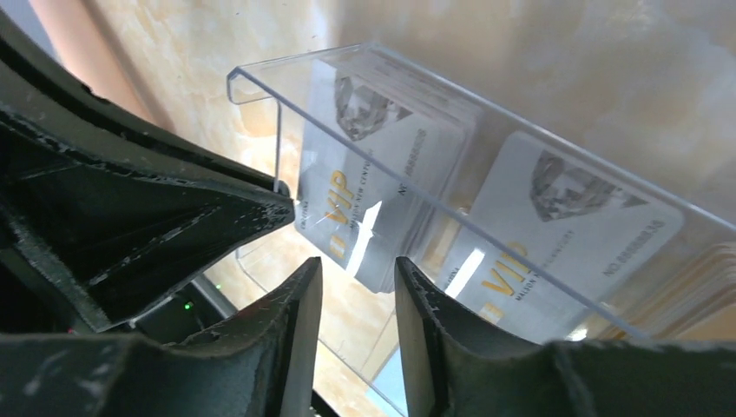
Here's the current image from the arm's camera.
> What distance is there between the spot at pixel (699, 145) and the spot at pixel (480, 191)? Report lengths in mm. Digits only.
62
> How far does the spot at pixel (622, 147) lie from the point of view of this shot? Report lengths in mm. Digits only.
109
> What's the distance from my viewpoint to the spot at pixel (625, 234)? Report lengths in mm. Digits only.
112
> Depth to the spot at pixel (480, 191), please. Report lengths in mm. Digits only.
138
